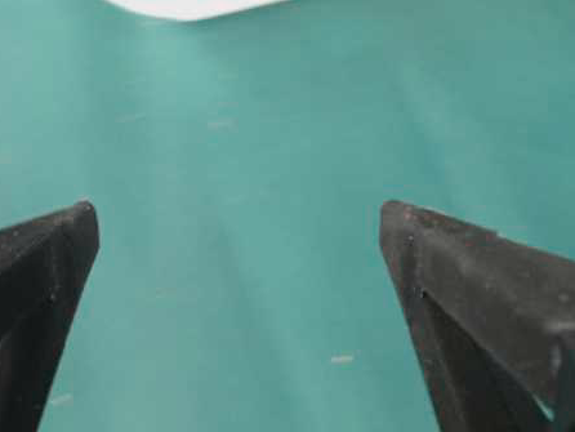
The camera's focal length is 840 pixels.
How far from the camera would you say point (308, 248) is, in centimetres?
26.2 centimetres.
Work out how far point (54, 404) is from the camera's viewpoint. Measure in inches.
9.4 inches.
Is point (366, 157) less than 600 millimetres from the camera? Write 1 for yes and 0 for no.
1
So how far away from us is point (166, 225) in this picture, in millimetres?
262 millimetres.
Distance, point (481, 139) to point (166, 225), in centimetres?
10.7 centimetres.
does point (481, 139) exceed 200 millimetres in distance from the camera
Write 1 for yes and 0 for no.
1
